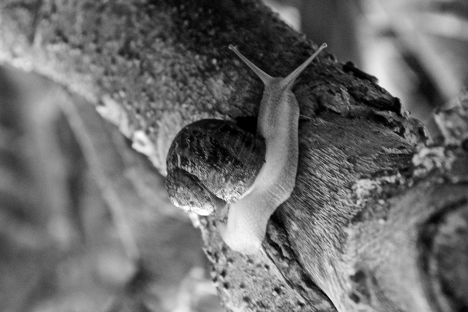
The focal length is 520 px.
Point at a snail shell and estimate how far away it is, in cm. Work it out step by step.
Pixel: (212, 165)
Endpoints: (169, 196), (252, 135)
Apparent size = sqrt((252 - 169)**2 + (196 - 135)**2) = 103 px
Physical size ~ 2.7 cm
Distance from the camera = focal length * physical size / apparent size = 520 * 2.7 / 103 = 13.6 cm
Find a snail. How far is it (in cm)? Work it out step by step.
Pixel: (241, 163)
Endpoints: (209, 213), (323, 43)
Apparent size = sqrt((323 - 209)**2 + (213 - 43)**2) = 205 px
Physical size ~ 5.4 cm
Distance from the camera = focal length * physical size / apparent size = 520 * 5.4 / 205 = 13.7 cm
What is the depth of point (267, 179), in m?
0.14
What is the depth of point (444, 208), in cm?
10.2
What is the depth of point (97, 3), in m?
0.17
